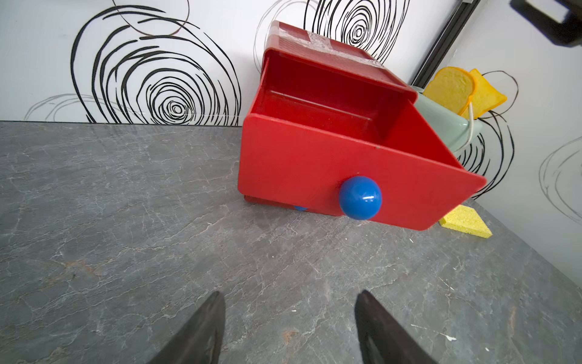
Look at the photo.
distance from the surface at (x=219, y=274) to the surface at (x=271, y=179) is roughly 17.5 cm
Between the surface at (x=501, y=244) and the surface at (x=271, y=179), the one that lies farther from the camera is the surface at (x=501, y=244).
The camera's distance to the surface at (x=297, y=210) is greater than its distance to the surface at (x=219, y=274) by 10.9 cm.
